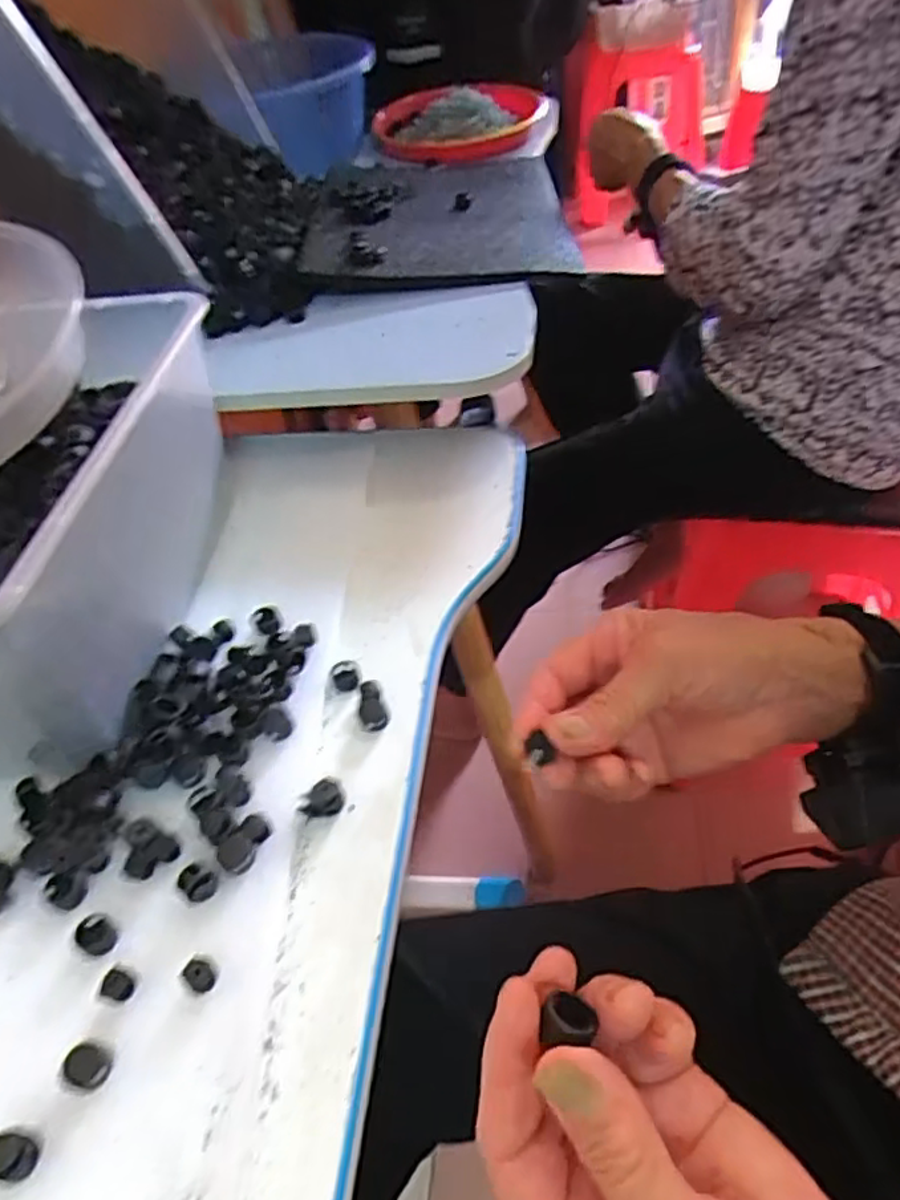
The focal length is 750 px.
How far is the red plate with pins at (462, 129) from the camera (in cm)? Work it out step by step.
Opposite edges: (372, 128), (548, 114)
Physical size ≈ 22.1 cm
Apparent size = √((548 − 372)² + (128 − 114)²) = 177 px
Depth = focal length × physical size / apparent size = 750 × 22.1 / 177 = 93.6 cm
